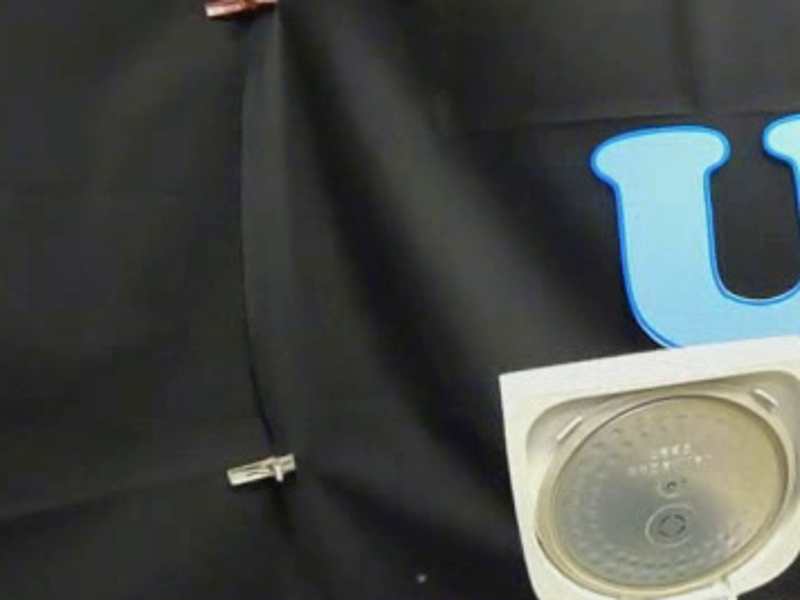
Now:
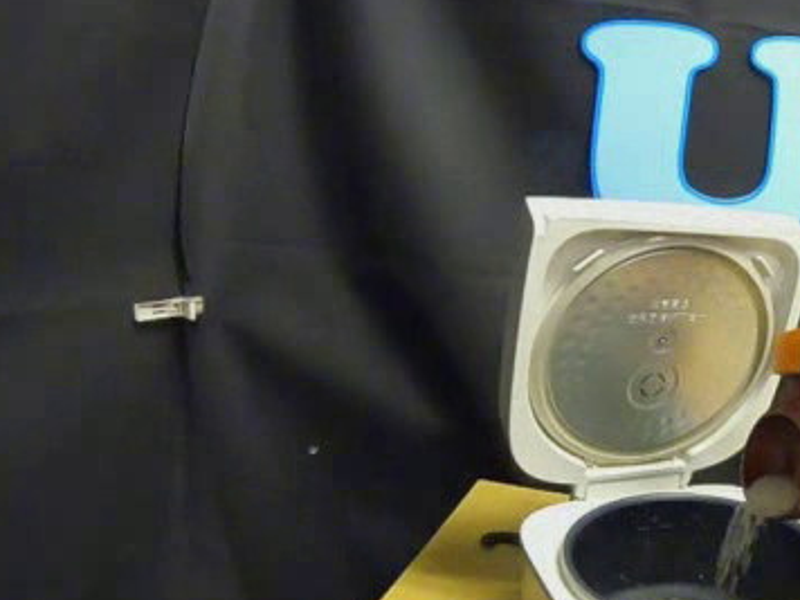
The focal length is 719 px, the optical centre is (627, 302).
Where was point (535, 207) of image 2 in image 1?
[507, 386]
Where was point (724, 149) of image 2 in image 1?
[757, 248]
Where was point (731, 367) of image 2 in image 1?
[756, 494]
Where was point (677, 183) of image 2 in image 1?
[716, 292]
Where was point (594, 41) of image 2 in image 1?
[604, 161]
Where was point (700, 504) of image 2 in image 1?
out of view
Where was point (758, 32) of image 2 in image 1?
[766, 116]
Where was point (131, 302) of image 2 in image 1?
[225, 468]
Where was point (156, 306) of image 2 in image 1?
[249, 469]
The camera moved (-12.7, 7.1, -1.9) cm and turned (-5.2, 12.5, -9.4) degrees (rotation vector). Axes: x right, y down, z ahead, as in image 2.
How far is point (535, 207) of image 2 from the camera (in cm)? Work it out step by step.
In image 1: (507, 386)
Lens distortion: too large to triangulate
Depth: about 47.1 cm
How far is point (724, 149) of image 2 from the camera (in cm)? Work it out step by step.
In image 1: (757, 248)
Lens distortion: too large to triangulate
Depth: about 83.8 cm
